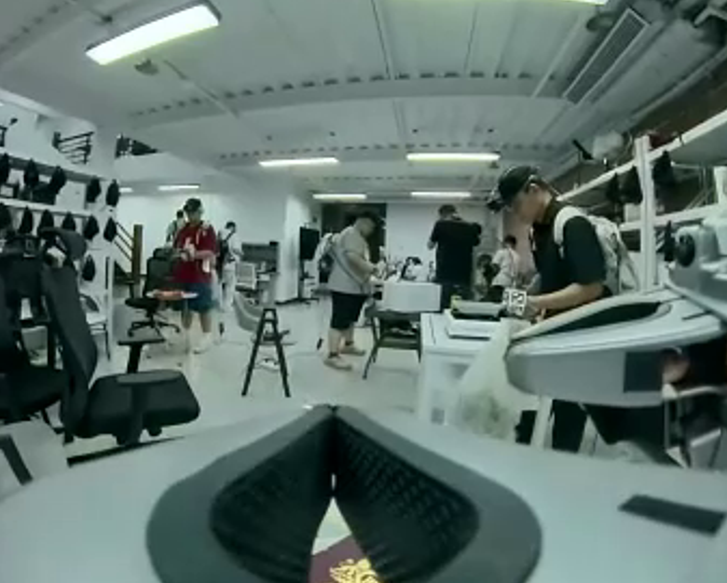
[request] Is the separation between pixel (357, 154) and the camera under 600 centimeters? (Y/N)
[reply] Y
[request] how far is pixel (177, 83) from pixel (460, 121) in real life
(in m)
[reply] Estimated: 3.326 meters.
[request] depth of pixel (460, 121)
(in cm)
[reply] It's roughly 362.6 centimeters from the lens.
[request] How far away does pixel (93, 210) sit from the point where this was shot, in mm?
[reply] It's roughly 2645 millimeters from the lens.
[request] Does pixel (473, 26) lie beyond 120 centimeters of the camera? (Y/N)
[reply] Y
